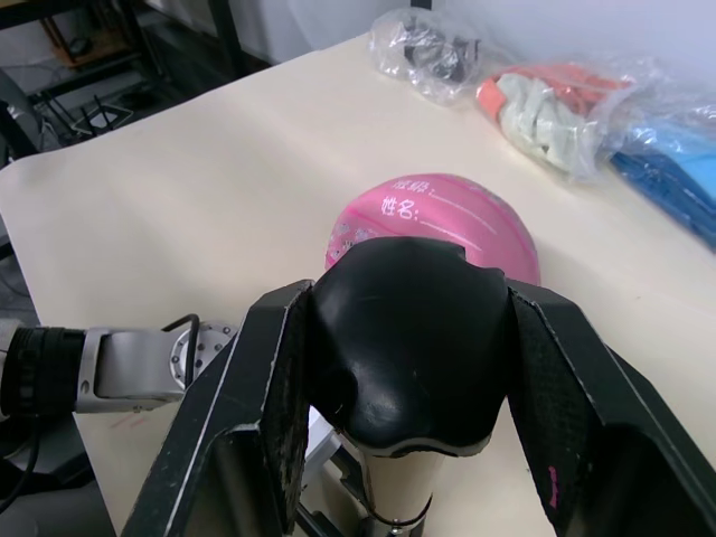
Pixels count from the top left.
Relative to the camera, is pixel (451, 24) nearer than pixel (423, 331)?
No

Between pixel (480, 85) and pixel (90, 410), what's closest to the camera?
Pixel (90, 410)

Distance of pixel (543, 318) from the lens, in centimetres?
7.3 cm

